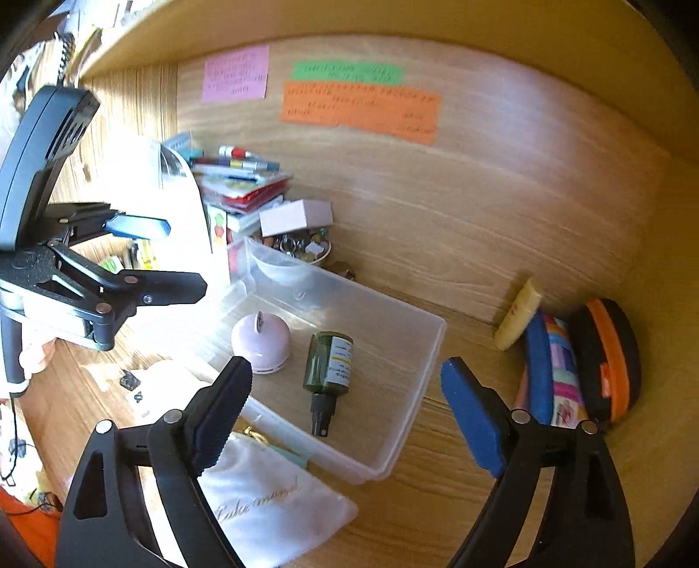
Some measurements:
depth of the point at column 376, row 106: 10 inches
the point at column 118, row 341 vs the point at column 219, row 479 depth delta: 5 inches
distance from the point at column 394, row 295 to the point at column 288, row 461: 11 inches
the point at column 394, row 295 or the point at column 382, row 405 nearer camera: The point at column 382, row 405
distance the point at column 571, row 295 to the point at column 382, row 405: 11 inches
more distant of the point at column 288, row 461 / the point at column 571, row 295: The point at column 571, row 295
